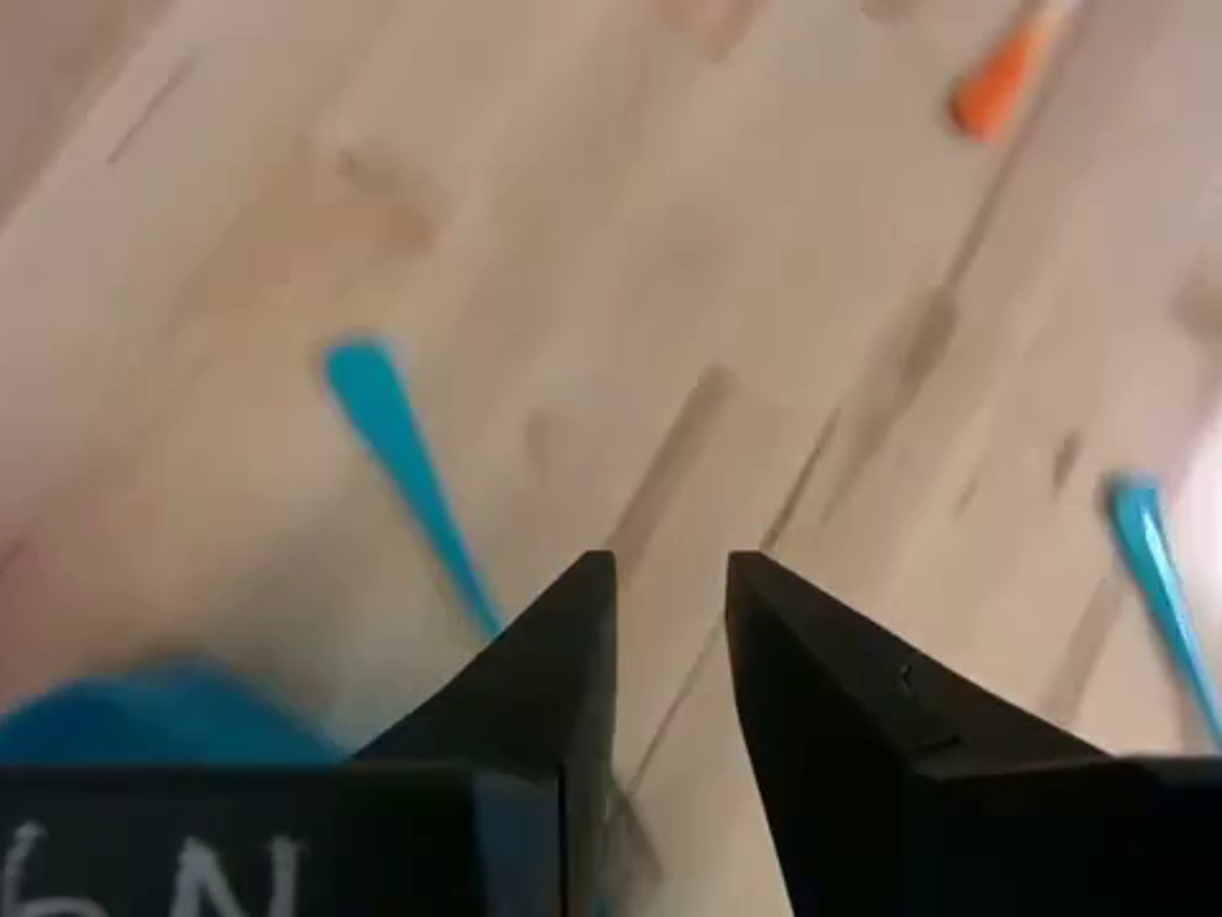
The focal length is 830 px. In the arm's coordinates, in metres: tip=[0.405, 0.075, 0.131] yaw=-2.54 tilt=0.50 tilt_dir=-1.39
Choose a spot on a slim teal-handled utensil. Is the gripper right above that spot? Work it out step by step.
Slim teal-handled utensil: at (365, 380)
Where the gripper would land: (547, 563)
Offset right in the image ≈ -0.052 m
Offset up in the image ≈ 0.050 m
Image right, in the arm's axes = (cos(yaw), sin(yaw)) = (cos(-2.54), sin(-2.54)) = (-0.824, -0.566)
Image up, in the arm's axes = (-sin(yaw), cos(yaw)) = (0.566, -0.824)
Move = offset right * image right + offset up * image up = -0.052 * (-0.824, -0.566) + 0.050 * (0.566, -0.824) = (0.071, -0.012) m
Target = tip + move = (0.405, 0.075) + (0.071, -0.012) = (0.476, 0.063) m
Length of the move = sqrt(0.071^2 + (-0.012)^2) = 0.072 m
Lined up (within 0.02 m)? 0.072 >= 0.02, so no
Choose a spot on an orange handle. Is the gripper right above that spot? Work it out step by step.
Orange handle: at (991, 87)
Where the gripper would land: (547, 563)
Offset right in the image ≈ 0.150 m
Offset up in the image ≈ 0.160 m
Image right, in the arm's axes = (cos(yaw), sin(yaw)) = (cos(-2.54), sin(-2.54)) = (-0.824, -0.566)
Image up, in the arm's axes = (-sin(yaw), cos(yaw)) = (0.566, -0.824)
Move = offset right * image right + offset up * image up = 0.150 * (-0.824, -0.566) + 0.160 * (0.566, -0.824) = (-0.033, -0.217) m
Target = tip + move = (0.405, 0.075) + (-0.033, -0.217) = (0.372, -0.142) m
Length of the move = sqrt((-0.033)^2 + (-0.217)^2) = 0.219 m
Lined up (within 0.02 m)? 0.219 >= 0.02, so no
